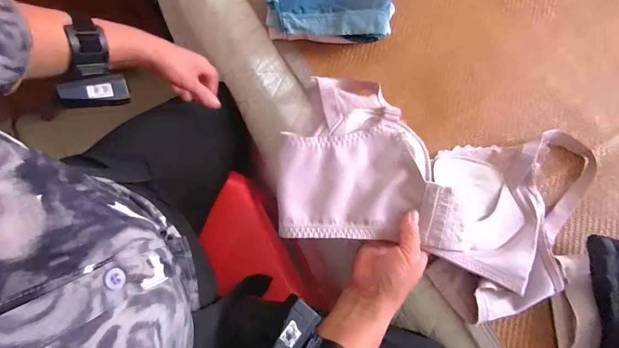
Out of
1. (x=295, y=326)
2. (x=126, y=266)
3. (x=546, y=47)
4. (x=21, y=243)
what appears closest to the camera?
(x=21, y=243)

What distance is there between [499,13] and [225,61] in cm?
43.4

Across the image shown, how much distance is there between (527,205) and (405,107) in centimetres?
19.3

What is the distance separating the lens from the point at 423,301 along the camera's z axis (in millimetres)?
411

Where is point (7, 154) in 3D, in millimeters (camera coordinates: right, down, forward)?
(-159, -10, 165)

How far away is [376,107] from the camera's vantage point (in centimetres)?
38.1

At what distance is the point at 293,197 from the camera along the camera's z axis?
13.85 inches

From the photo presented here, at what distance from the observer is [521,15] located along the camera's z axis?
501 millimetres

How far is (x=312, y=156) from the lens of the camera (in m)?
0.354

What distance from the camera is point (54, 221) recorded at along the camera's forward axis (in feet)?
0.538

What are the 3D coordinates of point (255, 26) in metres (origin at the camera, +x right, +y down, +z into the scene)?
(-0.084, -0.230, 0.495)

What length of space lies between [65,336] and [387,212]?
0.294 metres

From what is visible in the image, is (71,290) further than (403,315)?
No

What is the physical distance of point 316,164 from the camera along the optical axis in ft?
1.170

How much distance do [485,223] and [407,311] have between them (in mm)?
147

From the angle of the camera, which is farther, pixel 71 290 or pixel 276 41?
pixel 276 41

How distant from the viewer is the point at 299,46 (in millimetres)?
488

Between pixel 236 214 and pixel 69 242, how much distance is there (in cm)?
33.9

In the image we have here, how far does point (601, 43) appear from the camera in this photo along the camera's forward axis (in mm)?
494

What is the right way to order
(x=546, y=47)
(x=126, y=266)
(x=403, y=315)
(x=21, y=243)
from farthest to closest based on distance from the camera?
(x=546, y=47), (x=403, y=315), (x=126, y=266), (x=21, y=243)

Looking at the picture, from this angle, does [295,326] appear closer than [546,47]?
Yes

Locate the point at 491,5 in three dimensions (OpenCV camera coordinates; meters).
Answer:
(0.282, -0.261, 0.504)
